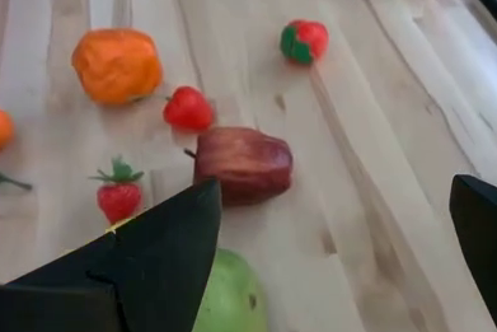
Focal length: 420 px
**Question:** What's the approach distance from the fingertips to the green pear at <230, 331>? I need it in centimeters.
**Answer:** 7.8 cm

**Question:** Need the left-right offset of the green pear at <230, 331> wrt the fingertips. I need it in centimeters.
**Answer:** left by 5.3 cm

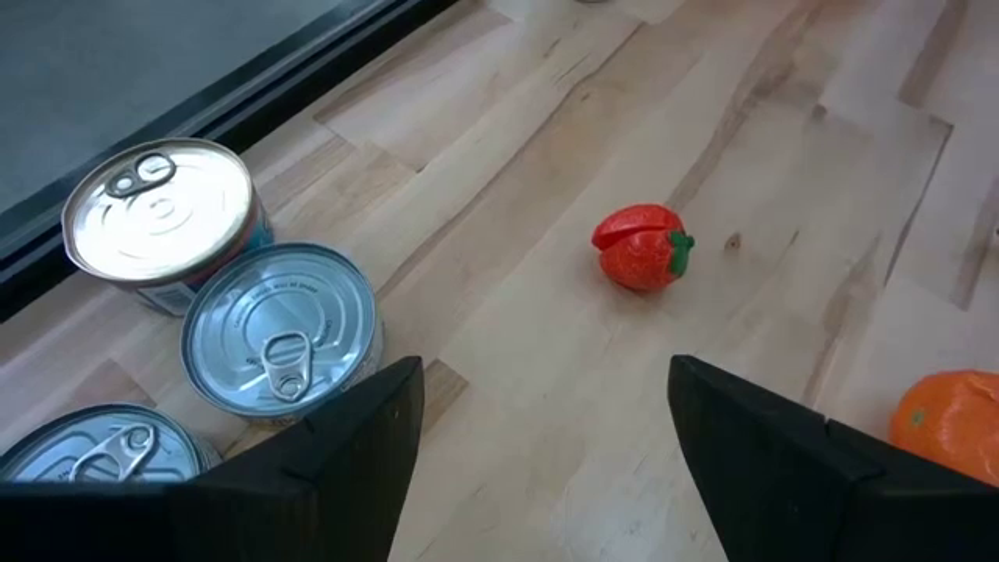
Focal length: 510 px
**Question:** What's the approach distance from the fingertips to the small red tomato at <643, 242>? I need it in centimeters.
**Answer:** 14.8 cm

**Question:** Need the left-right offset of the small red tomato at <643, 242> wrt the fingertips. I need it in centimeters.
**Answer:** right by 5.9 cm

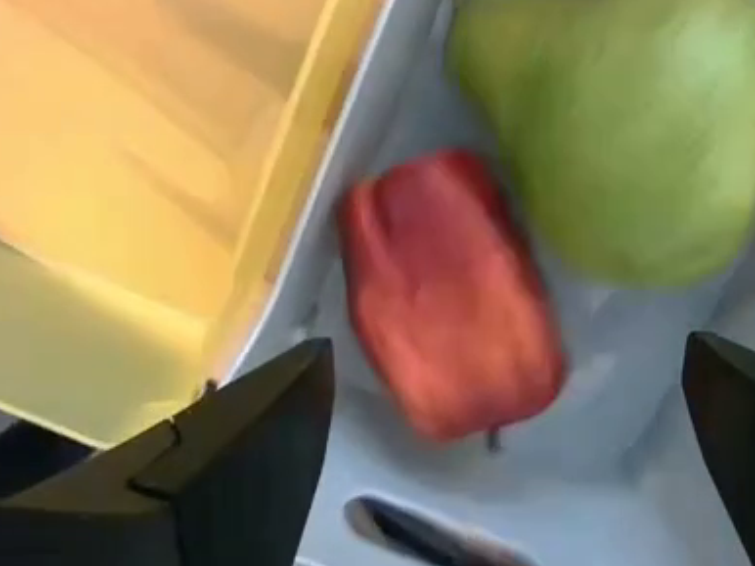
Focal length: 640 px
**Question:** What's the approach distance from the fingertips to the green pear at <630, 81>? I need it in centimeters.
**Answer:** 4.9 cm

**Question:** Need the left-right offset of the green pear at <630, 81> wrt the fingertips. I need it in centimeters.
**Answer:** right by 2.6 cm

